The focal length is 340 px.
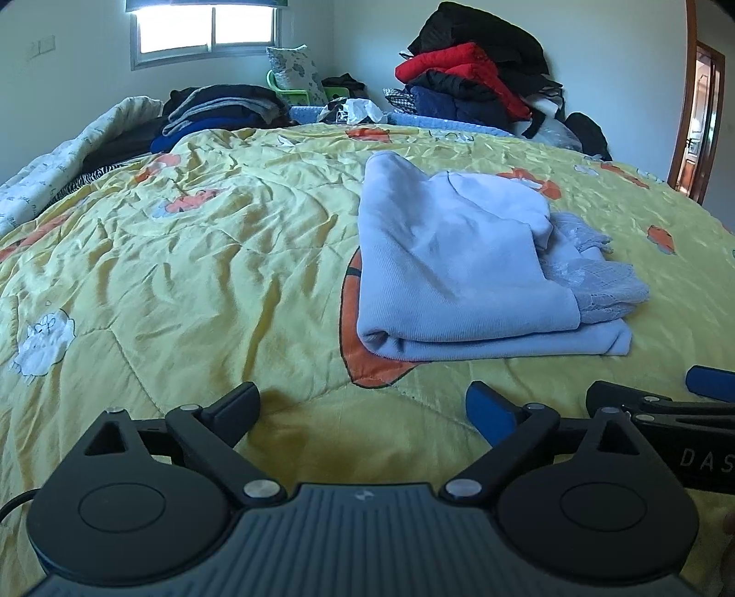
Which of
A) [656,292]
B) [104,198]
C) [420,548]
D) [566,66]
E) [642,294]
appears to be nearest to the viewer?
[420,548]

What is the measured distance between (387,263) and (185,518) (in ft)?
0.522

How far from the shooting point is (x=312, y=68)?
1.886 metres

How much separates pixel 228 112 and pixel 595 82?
206.6 cm

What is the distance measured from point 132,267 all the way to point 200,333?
11.6 centimetres

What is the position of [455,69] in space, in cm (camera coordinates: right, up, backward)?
(43.5, 110.7, -128.8)

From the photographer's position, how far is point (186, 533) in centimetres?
4.3

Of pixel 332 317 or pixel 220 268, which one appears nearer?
pixel 332 317

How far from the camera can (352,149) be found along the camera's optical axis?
0.487 m

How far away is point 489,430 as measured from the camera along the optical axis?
0.119 meters

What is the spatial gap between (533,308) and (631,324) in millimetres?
99

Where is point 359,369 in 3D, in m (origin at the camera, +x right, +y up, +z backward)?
(-0.001, -0.030, -0.163)

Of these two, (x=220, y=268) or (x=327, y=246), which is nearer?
(x=220, y=268)

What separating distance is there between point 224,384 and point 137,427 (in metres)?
0.070

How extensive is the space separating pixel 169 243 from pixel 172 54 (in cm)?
208.8

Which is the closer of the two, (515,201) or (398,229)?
(398,229)

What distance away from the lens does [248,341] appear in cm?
17.4

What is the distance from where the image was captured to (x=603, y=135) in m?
1.500

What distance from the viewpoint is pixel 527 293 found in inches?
6.64

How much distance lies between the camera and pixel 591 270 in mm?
198

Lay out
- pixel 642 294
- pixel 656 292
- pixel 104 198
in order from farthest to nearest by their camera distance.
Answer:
pixel 104 198 > pixel 656 292 > pixel 642 294

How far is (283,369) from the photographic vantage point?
0.532 feet

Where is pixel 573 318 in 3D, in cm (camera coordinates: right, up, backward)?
(11.4, -0.7, -16.2)
